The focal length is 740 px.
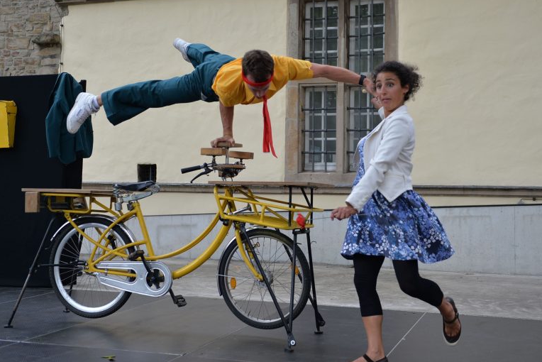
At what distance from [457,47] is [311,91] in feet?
7.35

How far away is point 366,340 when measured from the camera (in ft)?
17.2

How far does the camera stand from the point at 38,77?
7.40m

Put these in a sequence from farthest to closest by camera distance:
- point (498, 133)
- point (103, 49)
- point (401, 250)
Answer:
point (103, 49) > point (498, 133) > point (401, 250)

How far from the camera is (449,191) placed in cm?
991

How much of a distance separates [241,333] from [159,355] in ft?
2.81

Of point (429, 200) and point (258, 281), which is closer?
point (258, 281)

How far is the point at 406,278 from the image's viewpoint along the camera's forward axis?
428 cm

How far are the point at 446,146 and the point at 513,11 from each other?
1.98m

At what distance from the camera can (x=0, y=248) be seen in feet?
24.5

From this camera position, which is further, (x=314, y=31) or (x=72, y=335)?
(x=314, y=31)

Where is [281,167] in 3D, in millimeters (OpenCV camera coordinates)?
(161, -203, 10797)

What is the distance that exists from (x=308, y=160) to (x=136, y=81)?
3.03 m

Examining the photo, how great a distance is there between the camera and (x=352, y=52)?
35.3 feet

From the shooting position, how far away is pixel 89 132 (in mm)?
6653

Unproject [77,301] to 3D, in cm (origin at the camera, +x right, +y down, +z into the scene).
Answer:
(-158, 98, 603)

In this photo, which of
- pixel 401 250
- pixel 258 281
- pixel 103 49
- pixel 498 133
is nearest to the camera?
pixel 401 250

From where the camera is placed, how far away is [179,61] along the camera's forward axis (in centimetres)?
1138

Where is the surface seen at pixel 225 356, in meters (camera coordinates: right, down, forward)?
(-0.29, 1.13, 4.75)

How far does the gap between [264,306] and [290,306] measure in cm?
60

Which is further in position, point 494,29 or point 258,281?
point 494,29

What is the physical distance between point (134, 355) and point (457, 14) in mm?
7055

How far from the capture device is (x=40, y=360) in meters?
4.65
